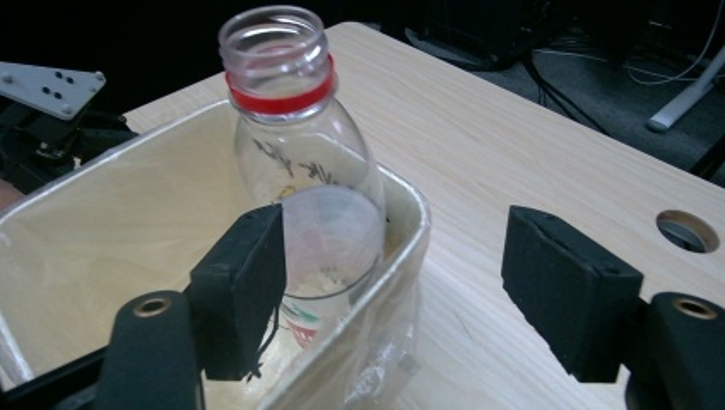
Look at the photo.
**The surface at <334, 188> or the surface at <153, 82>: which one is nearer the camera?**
The surface at <334, 188>

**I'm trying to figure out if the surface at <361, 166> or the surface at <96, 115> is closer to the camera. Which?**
The surface at <361, 166>

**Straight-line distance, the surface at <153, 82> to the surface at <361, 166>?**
797 mm

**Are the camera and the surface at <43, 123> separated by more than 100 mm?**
Yes

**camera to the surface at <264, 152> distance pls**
118 mm

